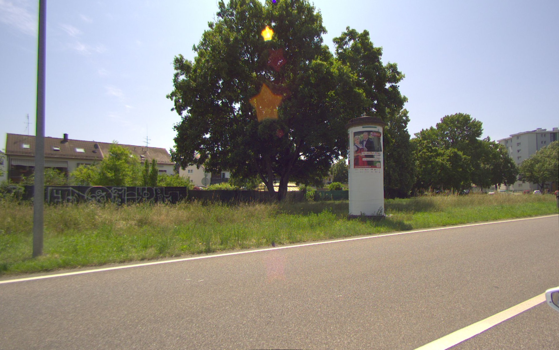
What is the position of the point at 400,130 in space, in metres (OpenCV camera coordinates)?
(18.15, -6.83, 43.86)

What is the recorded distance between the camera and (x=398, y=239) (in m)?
7.68

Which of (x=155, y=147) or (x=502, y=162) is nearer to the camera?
(x=155, y=147)

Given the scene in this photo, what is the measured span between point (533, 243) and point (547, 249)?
3.00 ft

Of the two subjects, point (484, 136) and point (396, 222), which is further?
point (484, 136)

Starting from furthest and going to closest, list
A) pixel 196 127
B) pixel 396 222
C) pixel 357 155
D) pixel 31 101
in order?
1. pixel 196 127
2. pixel 357 155
3. pixel 396 222
4. pixel 31 101

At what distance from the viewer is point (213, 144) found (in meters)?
22.6

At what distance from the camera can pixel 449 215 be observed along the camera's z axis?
1271cm

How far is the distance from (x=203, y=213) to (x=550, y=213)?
17.0 metres

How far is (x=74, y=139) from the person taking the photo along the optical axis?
164 feet

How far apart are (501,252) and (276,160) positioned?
70.1 ft

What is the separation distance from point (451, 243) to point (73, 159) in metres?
54.8

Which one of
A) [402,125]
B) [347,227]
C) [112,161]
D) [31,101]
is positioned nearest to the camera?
[31,101]

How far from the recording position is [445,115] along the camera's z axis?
7408cm

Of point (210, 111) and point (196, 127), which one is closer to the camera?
point (196, 127)

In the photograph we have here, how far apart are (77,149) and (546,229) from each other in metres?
57.7

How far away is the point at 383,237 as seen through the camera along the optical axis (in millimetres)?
7876

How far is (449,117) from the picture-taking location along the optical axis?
72.5 meters

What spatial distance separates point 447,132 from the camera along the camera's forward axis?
71.9m

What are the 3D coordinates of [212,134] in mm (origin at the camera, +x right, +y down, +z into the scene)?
(-5846, -3461, 24108)

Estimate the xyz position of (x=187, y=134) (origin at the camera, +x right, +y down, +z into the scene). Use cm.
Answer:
(-641, -277, 1947)

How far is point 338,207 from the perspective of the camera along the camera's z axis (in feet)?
49.7

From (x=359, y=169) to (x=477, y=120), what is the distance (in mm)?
76891
